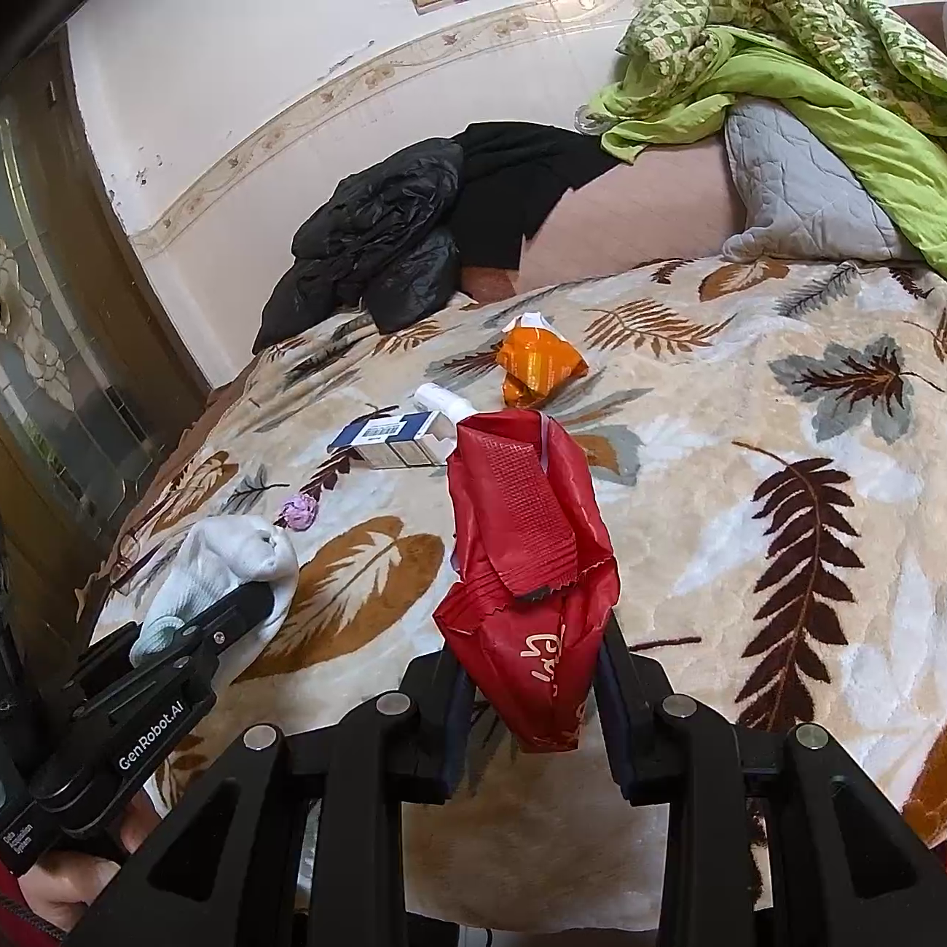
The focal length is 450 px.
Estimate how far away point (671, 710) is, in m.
0.074
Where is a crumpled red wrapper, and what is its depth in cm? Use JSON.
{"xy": [531, 568], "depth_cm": 10.8}
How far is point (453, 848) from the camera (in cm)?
14.3
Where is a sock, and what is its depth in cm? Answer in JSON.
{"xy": [225, 561], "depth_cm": 16.1}
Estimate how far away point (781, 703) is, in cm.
14.3
